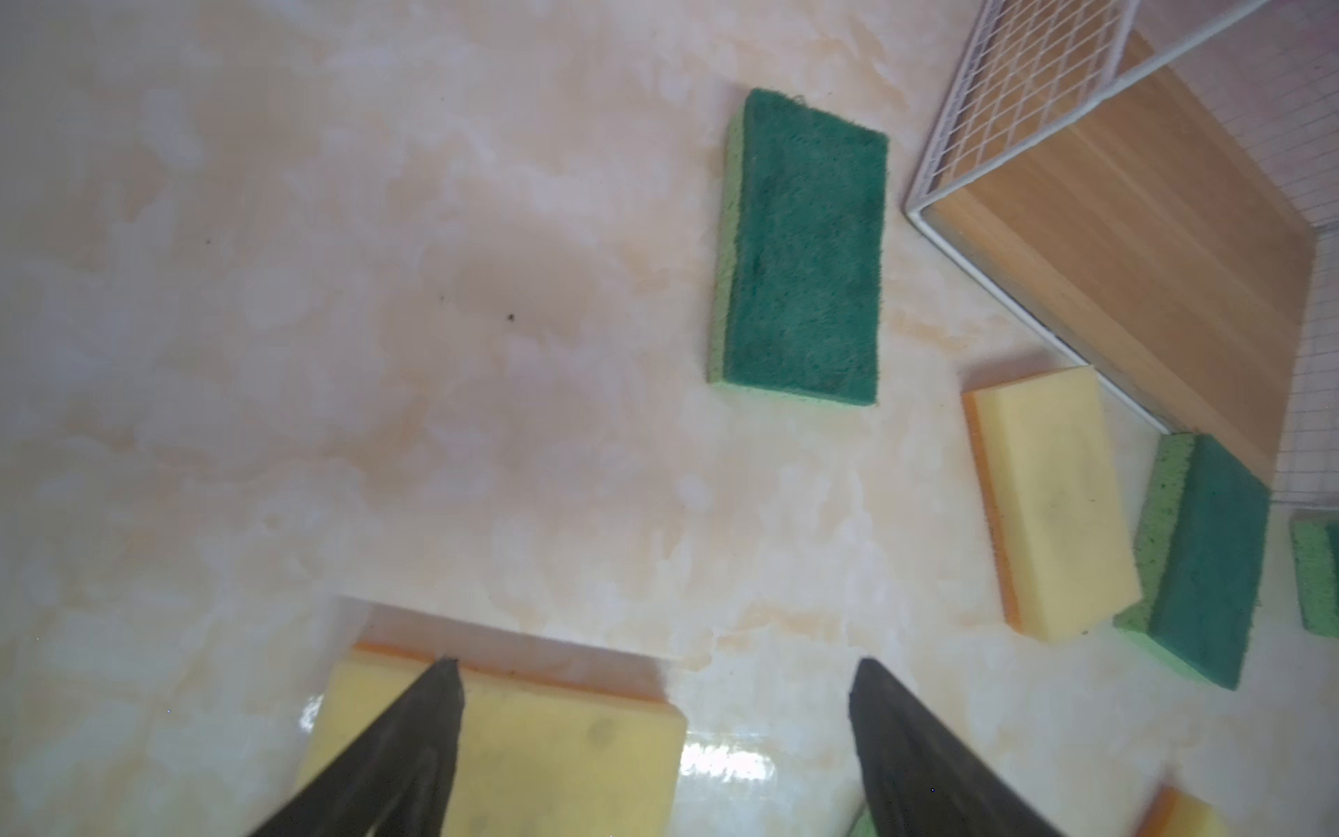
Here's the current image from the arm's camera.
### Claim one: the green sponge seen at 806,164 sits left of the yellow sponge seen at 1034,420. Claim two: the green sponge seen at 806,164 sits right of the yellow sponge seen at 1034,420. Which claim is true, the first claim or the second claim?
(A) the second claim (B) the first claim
B

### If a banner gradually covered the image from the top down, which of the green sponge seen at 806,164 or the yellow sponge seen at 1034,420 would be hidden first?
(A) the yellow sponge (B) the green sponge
B

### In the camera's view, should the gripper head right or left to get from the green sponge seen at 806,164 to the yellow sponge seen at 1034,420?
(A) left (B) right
B

